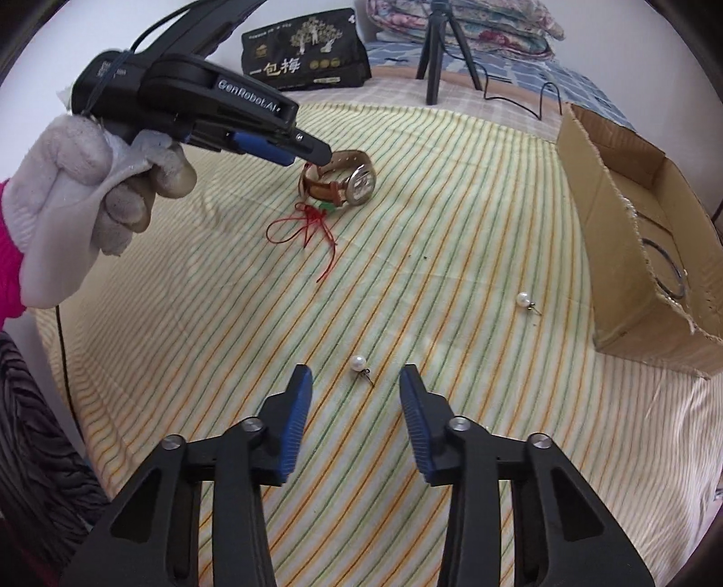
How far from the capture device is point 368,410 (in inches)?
5.05

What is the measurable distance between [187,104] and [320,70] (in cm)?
38.7

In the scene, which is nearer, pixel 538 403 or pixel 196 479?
pixel 196 479

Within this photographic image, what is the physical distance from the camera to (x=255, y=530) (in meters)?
0.041

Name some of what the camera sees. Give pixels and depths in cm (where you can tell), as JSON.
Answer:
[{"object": "dark ring bangle", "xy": [664, 271]}, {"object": "cardboard box", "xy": [633, 253]}, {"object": "pearl earring", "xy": [359, 364], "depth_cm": 13.7}, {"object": "watch", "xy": [348, 181], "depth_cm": 18.1}]

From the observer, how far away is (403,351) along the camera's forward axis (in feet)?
0.460

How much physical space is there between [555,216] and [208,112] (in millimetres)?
241

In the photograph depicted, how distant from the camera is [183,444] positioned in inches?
2.47

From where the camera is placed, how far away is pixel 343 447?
12.0cm

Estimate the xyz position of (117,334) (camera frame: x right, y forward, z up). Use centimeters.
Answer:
(-20.5, 17.3, -2.9)

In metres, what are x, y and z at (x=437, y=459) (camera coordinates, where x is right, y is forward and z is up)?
(0.023, 0.067, -0.045)

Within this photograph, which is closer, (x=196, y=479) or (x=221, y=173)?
(x=196, y=479)

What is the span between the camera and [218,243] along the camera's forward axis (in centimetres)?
20.0

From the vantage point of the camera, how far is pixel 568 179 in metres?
0.189

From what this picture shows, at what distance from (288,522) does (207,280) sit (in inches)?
6.54

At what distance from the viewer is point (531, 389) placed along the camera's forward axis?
118 mm

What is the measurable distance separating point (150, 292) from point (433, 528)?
0.255 m

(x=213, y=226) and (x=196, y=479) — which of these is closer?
(x=196, y=479)
